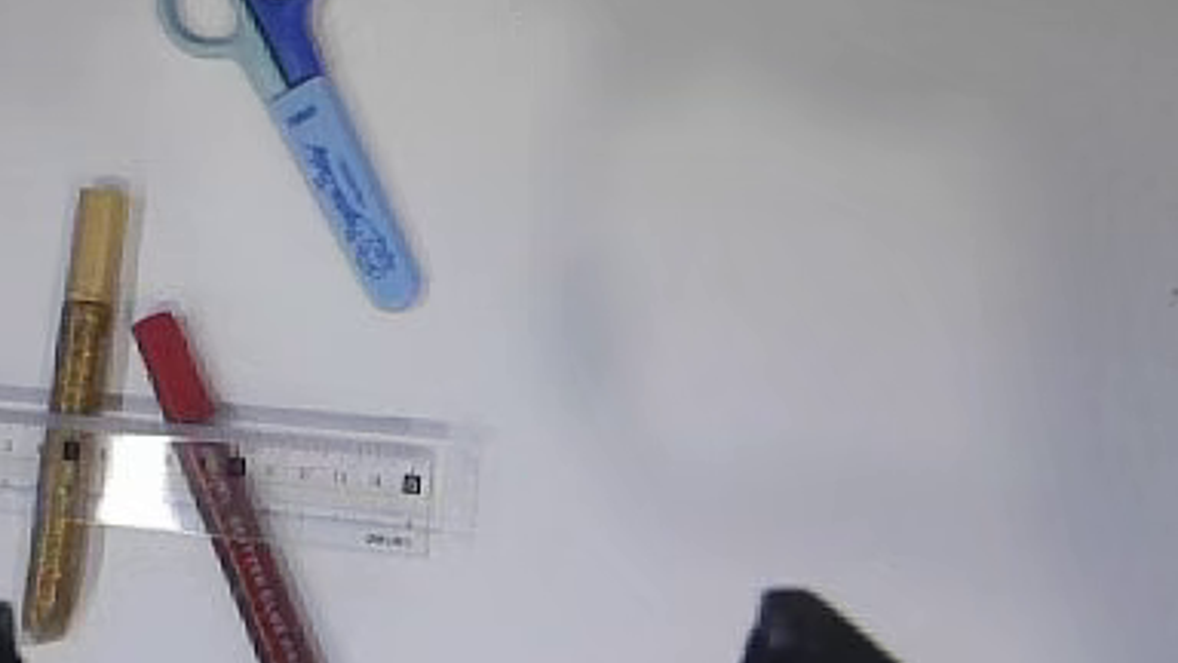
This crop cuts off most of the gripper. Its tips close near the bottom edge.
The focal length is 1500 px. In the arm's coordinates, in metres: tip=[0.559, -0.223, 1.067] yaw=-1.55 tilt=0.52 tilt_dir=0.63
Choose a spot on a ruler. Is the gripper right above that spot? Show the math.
Ruler: at (384, 486)
Where the gripper would land: (691, 412)
Gap right in the picture ≈ -0.081 m
Gap up in the picture ≈ -0.020 m
Picture right, in the arm's axes = (cos(yaw), sin(yaw)) = (cos(-1.55), sin(-1.55)) = (0.021, -1.000)
Picture up, in the arm's axes = (-sin(yaw), cos(yaw)) = (1.000, 0.021)
Move = gap right * picture right + gap up * picture up = -0.081 * (0.021, -1.000) + (-0.020) * (1.000, 0.021) = (-0.022, 0.081) m
Goal = tip + move = (0.559, -0.223) + (-0.022, 0.081) = (0.537, -0.142) m
Length of the move = sqrt((-0.022)^2 + 0.081^2) = 0.084 m
Lined up (within 0.02 m)? 0.084 >= 0.02, so no
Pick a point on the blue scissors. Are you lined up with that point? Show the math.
Blue scissors: at (268, 41)
Where the gripper would land: (691, 412)
Gap right in the picture ≈ -0.115 m
Gap up in the picture ≈ 0.102 m
Picture right, in the arm's axes = (cos(yaw), sin(yaw)) = (cos(-1.55), sin(-1.55)) = (0.021, -1.000)
Picture up, in the arm's axes = (-sin(yaw), cos(yaw)) = (1.000, 0.021)
Move = gap right * picture right + gap up * picture up = -0.115 * (0.021, -1.000) + 0.102 * (1.000, 0.021) = (0.100, 0.117) m
Goal = tip + move = (0.559, -0.223) + (0.100, 0.117) = (0.659, -0.106) m
Length of the move = sqrt(0.100^2 + 0.117^2) = 0.154 m
Lined up (within 0.02 m)? 0.154 >= 0.02, so no
